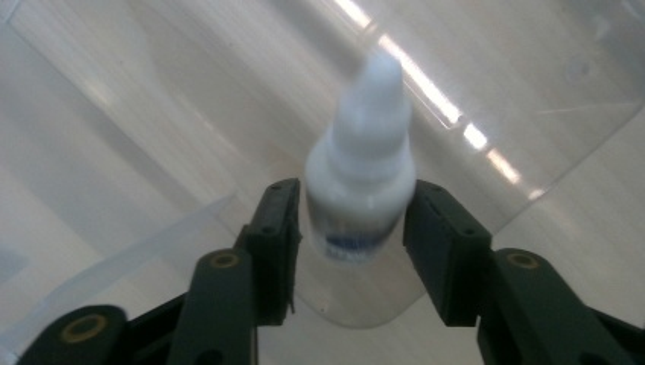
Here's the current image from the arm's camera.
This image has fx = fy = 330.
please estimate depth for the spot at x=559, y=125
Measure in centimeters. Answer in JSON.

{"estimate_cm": 13.2}

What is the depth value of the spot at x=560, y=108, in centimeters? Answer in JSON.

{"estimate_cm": 13.1}

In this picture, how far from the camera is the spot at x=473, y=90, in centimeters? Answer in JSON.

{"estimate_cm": 13.2}

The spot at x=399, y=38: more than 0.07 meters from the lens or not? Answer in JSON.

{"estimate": true}

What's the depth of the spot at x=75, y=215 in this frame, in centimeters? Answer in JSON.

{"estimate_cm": 15.9}

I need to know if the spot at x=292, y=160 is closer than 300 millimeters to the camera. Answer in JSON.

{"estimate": true}

